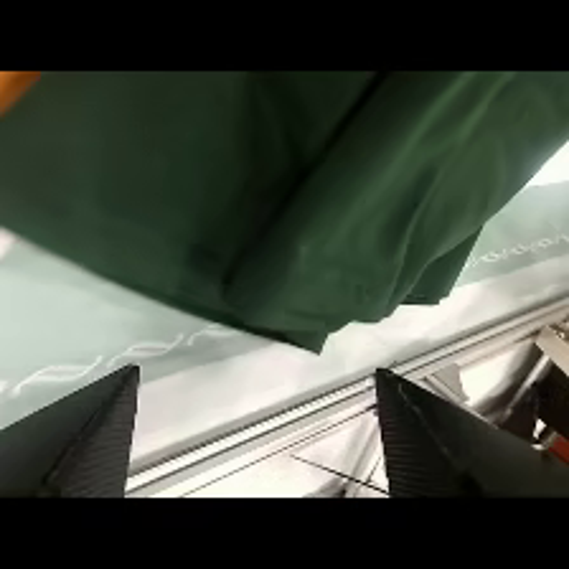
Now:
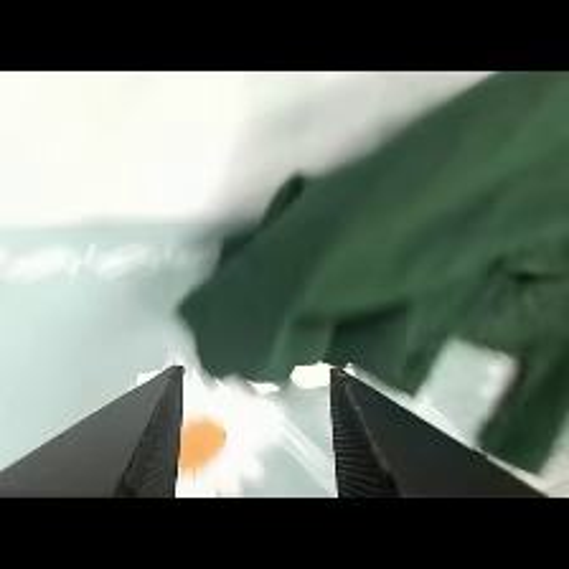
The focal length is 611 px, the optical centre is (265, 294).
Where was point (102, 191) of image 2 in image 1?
out of view
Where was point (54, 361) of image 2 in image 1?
out of view
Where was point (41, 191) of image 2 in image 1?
out of view
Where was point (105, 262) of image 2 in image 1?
out of view
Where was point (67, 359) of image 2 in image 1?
out of view
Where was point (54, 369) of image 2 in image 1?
out of view
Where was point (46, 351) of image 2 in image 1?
out of view
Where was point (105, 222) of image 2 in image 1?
out of view
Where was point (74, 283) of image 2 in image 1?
out of view
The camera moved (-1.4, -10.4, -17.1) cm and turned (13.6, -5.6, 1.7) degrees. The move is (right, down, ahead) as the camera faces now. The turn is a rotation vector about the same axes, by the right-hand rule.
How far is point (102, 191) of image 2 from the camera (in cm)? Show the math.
In image 1: out of view, so can't triangulate
Depth ≈ 24.5 cm
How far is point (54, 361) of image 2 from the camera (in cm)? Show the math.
In image 1: out of view, so can't triangulate
Depth ≈ 26.6 cm
